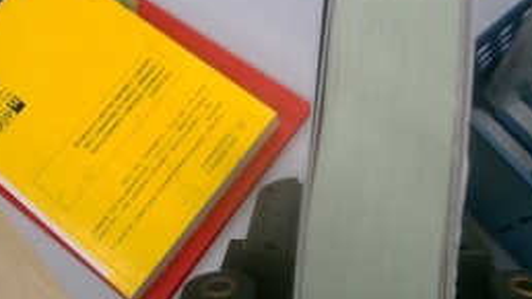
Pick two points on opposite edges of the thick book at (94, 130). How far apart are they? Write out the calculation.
True size: about 16.5 cm
Opposite edges: (29, 213), (180, 24)
Size in the image = sqrt((180 - 29)^2 + (213 - 24)^2) = 242 px
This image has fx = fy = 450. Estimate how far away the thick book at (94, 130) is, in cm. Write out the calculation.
Distance from the camera = focal length * true size / size in the image = 450 * 16.5 / 242 = 30.7 cm
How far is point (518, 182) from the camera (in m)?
0.211
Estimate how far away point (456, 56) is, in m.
0.070
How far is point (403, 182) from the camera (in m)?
0.084
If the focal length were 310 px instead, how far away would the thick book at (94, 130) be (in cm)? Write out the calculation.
Distance from the camera = focal length * true size / size in the image = 310 * 16.5 / 242 = 21.1 cm
